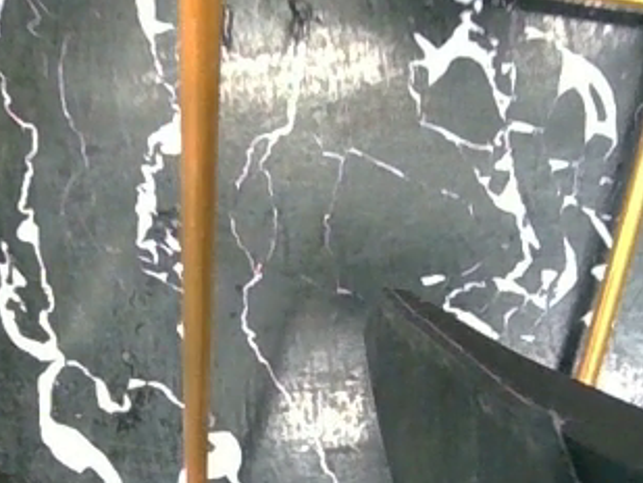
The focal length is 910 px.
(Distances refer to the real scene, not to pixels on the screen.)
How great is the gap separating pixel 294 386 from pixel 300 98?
0.278 ft

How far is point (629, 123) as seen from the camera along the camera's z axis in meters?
0.259

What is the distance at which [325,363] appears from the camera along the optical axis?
0.272m

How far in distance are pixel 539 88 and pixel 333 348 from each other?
93 mm

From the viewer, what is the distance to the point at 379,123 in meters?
0.265

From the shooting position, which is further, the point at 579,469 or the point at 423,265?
the point at 423,265

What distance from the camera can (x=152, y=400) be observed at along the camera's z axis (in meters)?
0.279

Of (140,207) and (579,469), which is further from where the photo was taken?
(140,207)

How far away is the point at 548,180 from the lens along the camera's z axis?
0.262 metres

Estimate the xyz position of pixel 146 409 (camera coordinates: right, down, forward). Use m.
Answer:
(-0.055, 0.052, 0.279)

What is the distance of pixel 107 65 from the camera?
27.1cm

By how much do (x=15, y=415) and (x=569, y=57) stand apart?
19.8 centimetres

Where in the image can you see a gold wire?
(198, 96)

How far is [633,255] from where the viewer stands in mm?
262

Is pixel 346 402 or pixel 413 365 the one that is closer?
pixel 413 365

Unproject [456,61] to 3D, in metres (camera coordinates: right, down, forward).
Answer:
(0.037, -0.051, 0.261)

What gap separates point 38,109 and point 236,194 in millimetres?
69

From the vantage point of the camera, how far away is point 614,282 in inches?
9.89
